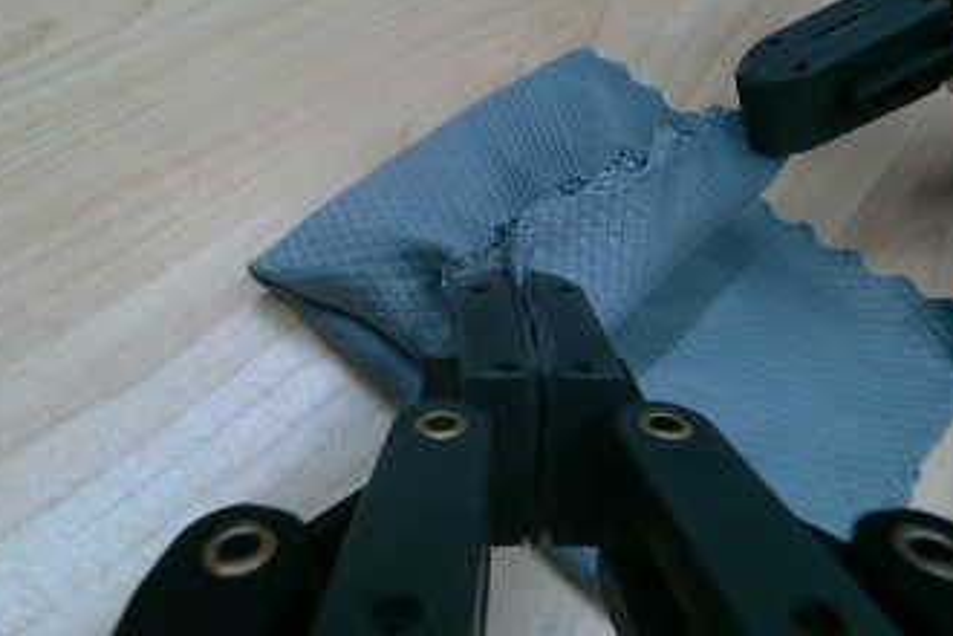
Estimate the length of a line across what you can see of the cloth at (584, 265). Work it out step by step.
Real size ≈ 14.2 cm
Opposite edges: (371, 177), (950, 416)
Size in the image = √((950 − 371)² + (416 − 177)²) = 626 px
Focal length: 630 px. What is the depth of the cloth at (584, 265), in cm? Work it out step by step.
Depth = focal length × real size / size in the image = 630 × 14.2 / 626 = 14.3 cm
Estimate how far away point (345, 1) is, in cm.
20.8
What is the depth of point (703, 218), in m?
0.127
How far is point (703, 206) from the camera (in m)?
0.126
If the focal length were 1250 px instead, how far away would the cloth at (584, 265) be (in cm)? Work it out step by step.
Depth = focal length × real size / size in the image = 1250 × 14.2 / 626 = 28.4 cm
